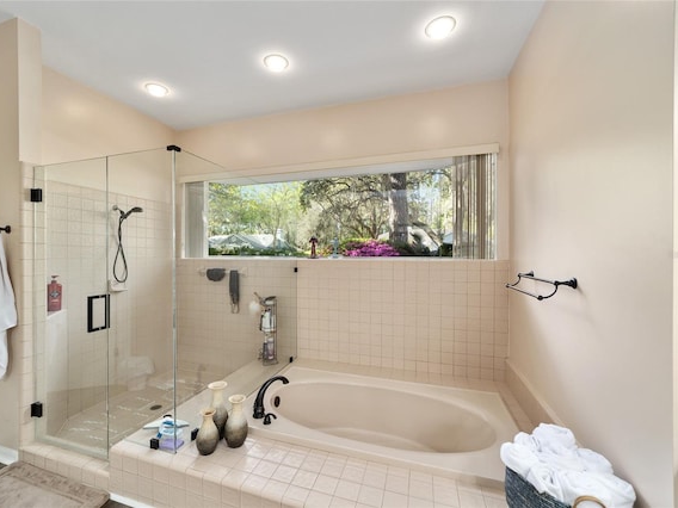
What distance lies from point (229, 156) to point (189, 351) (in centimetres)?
186

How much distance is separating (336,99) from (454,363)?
2344 mm

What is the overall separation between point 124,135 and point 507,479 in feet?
11.2

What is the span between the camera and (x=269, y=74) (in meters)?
2.00

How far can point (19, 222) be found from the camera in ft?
5.04

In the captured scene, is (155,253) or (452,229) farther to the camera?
(452,229)

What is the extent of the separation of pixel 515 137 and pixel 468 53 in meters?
0.64

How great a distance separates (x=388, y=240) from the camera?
2492 mm

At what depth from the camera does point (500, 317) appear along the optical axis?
214cm

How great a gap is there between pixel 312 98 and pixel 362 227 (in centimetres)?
117

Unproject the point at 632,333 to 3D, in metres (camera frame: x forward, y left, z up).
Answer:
(0.91, -0.92, -0.25)

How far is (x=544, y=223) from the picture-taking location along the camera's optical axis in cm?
153

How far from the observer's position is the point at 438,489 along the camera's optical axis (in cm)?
121

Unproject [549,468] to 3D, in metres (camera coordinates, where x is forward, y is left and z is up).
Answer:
(0.97, -0.71, -0.72)

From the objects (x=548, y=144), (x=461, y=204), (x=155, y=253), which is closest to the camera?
(x=548, y=144)

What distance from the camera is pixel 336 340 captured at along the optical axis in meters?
2.44

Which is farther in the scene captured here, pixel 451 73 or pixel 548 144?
pixel 451 73

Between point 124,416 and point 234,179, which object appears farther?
point 234,179

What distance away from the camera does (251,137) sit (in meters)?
2.64

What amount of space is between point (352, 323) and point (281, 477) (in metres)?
1.28

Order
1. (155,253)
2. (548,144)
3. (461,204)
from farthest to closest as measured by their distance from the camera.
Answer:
(461,204) → (155,253) → (548,144)

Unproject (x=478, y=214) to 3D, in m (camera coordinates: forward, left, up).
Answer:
(2.17, -1.05, 0.31)

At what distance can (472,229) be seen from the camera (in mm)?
2182
